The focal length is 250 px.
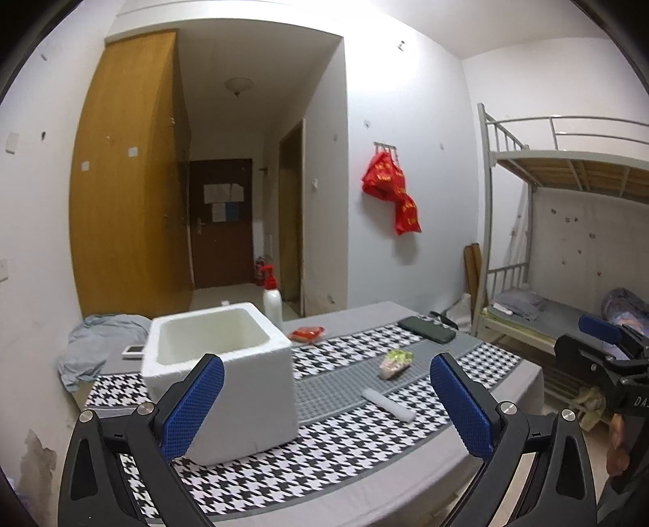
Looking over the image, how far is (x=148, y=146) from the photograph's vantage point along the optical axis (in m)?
1.028

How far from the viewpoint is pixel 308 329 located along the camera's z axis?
62.6 cm

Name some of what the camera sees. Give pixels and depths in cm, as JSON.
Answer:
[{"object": "remote", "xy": [134, 349], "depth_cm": 47.8}, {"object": "red packet", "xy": [307, 335], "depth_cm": 60.4}, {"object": "white foam stick", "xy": [387, 403], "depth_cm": 37.1}, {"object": "white foam box", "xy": [247, 399], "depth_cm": 25.2}]

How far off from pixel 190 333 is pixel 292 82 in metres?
2.746

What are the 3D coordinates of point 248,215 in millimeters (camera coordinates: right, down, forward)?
(-1258, -1078, 3773)

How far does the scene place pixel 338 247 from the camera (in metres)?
1.753

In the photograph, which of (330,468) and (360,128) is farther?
(360,128)

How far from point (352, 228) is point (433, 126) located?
1267mm

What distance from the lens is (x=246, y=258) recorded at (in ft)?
12.879

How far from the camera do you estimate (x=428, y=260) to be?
1.990m

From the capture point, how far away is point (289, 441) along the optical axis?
30.4cm

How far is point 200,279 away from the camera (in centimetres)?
365.2

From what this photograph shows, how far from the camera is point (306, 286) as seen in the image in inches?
95.48

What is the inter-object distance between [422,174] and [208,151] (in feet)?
10.617

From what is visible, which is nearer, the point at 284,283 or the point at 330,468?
the point at 330,468

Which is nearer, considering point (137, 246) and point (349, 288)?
point (137, 246)

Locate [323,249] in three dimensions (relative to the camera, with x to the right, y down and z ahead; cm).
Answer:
(-2.4, -25.6, 197.2)

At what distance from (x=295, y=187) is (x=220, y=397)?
2.890 meters
